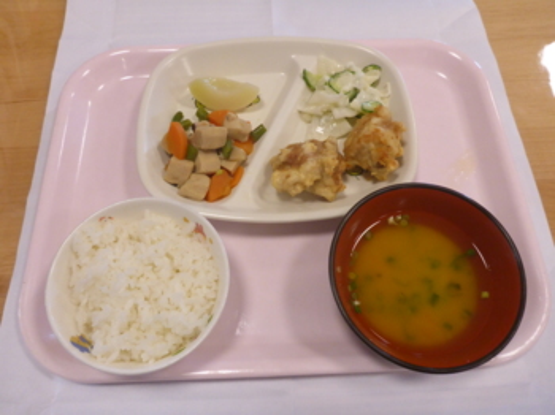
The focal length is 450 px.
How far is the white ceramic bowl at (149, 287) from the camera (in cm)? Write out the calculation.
Edges: (46, 285), (228, 285)
True size ≈ 12.6 cm
Apparent size = 228 - 46 = 182 px
Depth = focal length × true size / apparent size = 450 × 12.6 / 182 = 31.2 cm
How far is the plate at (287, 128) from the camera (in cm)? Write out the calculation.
Edges: (137, 130), (416, 130)
True size ≈ 24.0 cm
Apparent size = 416 - 137 = 279 px
Depth = focal length × true size / apparent size = 450 × 24.0 / 279 = 38.7 cm
